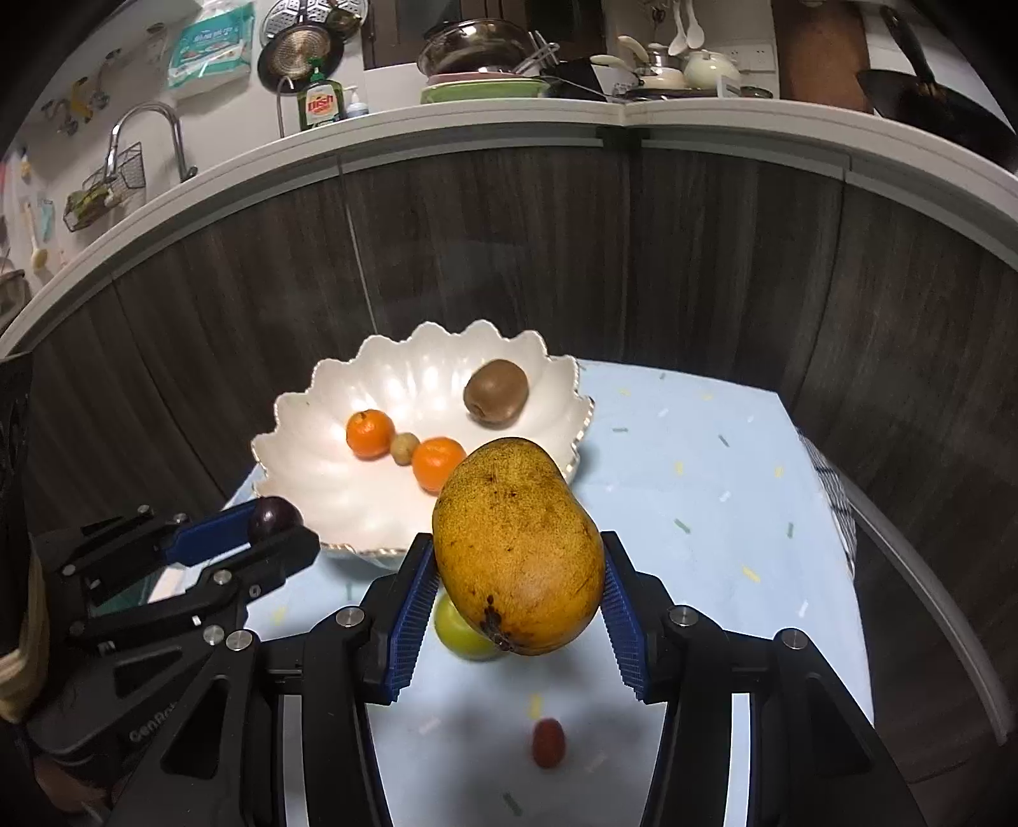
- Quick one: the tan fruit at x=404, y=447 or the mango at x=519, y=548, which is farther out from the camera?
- The tan fruit
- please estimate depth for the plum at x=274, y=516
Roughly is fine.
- Approximately 13 cm
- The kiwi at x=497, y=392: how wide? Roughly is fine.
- Approximately 5 cm
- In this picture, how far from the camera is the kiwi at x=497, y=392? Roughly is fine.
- Approximately 34 cm
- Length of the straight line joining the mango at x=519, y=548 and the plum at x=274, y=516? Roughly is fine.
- Approximately 10 cm
